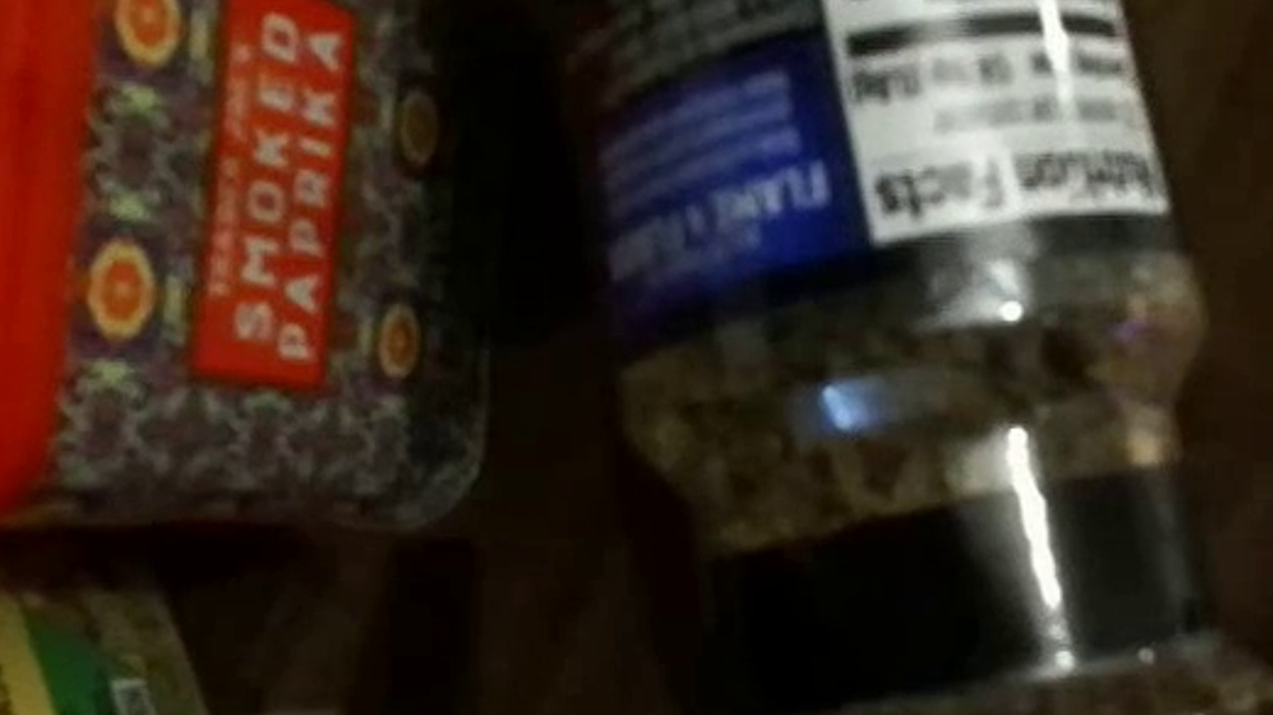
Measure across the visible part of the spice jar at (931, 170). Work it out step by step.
Physical span ≈ 4.5 cm
Edges: (605, 240), (1149, 124)
Apparent span = √((1149 - 605)² + (240 - 124)²) = 556 px
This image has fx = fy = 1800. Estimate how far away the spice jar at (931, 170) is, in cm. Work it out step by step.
Distance = focal length · physical span / apparent span = 1800 · 4.5 / 556 = 14.6 cm
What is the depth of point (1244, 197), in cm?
17.7
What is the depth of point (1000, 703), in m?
0.14
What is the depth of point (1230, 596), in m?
0.17
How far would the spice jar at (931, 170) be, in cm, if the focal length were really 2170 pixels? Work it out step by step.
Distance = focal length · physical span / apparent span = 2170 · 4.5 / 556 = 17.6 cm
